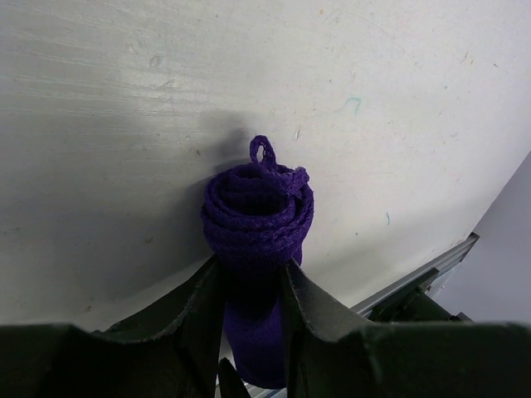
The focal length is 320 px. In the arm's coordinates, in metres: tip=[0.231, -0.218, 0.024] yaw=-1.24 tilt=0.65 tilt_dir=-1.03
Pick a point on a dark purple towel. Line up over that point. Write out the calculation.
Dark purple towel: pixel (257, 213)
Where the gripper would land: (233, 233)
Gap right in the image ≈ 0.001 m
Gap up in the image ≈ 0.029 m
Image right, in the arm's axes = (cos(yaw), sin(yaw)) = (cos(-1.24), sin(-1.24)) = (0.325, -0.946)
Image up, in the arm's axes = (-sin(yaw), cos(yaw)) = (0.946, 0.325)
Move = gap right × image right + gap up × image up = 0.001 × (0.325, -0.946) + 0.029 × (0.946, 0.325) = (0.028, 0.008) m
New position = tip + move = (0.231, -0.218) + (0.028, 0.008) = (0.259, -0.210) m
Distance to move = √(0.028² + 0.008²) = 0.029 m
Lined up to begin with (within 0.02 m)? 0.029 ≥ 0.02, so no
